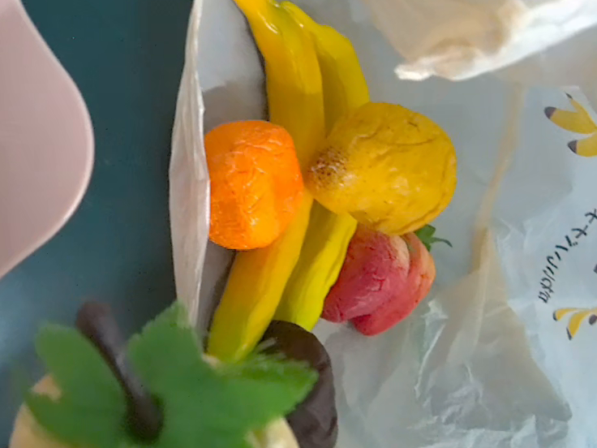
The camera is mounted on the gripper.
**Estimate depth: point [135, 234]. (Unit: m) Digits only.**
0.234

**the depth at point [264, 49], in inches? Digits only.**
11.7

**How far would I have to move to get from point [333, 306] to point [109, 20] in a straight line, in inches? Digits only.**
8.2

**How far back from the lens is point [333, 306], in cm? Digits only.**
34.8

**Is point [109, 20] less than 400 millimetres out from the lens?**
yes

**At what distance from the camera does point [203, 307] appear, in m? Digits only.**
0.275

